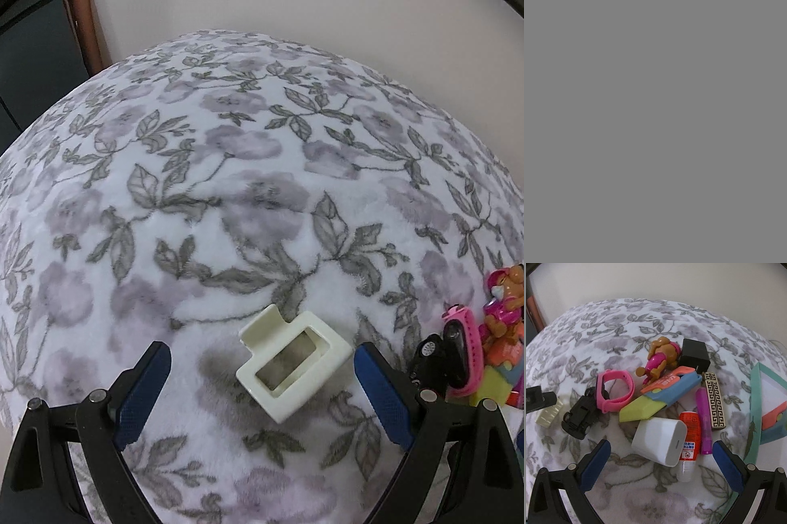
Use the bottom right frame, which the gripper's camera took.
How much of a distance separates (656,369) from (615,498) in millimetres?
161

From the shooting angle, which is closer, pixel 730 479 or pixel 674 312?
pixel 730 479

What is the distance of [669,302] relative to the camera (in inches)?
13.23

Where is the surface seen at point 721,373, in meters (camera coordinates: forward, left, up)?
(0.180, -0.105, 0.034)

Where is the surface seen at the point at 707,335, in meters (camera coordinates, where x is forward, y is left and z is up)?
(0.232, -0.109, 0.128)

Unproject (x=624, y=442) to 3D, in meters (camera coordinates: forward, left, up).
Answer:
(0.132, 0.037, -0.056)

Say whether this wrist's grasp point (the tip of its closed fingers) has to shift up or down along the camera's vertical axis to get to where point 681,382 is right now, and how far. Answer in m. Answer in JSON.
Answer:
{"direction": "up", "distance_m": 0.060}

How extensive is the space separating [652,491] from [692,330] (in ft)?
0.95

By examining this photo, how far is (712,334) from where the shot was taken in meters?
0.24

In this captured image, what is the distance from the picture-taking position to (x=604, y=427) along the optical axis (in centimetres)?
14.0

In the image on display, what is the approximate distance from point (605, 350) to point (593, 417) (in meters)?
0.14

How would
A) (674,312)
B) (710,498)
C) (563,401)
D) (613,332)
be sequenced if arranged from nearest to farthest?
(710,498) < (563,401) < (613,332) < (674,312)

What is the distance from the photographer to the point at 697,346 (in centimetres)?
17.4

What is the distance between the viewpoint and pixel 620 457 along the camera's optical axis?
0.402ft

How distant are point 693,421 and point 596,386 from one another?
11.5 centimetres

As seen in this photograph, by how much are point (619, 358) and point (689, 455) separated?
0.18m

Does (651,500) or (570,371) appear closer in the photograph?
(651,500)

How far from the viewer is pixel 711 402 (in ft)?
0.46

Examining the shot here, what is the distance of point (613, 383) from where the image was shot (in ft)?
0.56

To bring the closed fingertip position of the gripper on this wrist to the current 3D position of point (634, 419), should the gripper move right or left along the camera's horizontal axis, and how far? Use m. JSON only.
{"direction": "left", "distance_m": 0.028}

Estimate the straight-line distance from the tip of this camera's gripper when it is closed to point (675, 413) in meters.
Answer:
0.04

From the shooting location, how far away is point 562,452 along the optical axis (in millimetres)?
120

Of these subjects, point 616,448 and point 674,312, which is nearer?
point 616,448

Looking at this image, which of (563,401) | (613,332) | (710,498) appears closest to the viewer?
(710,498)

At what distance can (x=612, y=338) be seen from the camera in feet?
0.76

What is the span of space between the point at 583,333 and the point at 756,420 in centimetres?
40.4

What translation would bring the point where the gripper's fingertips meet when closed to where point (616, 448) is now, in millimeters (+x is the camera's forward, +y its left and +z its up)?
(2, 53, -16)
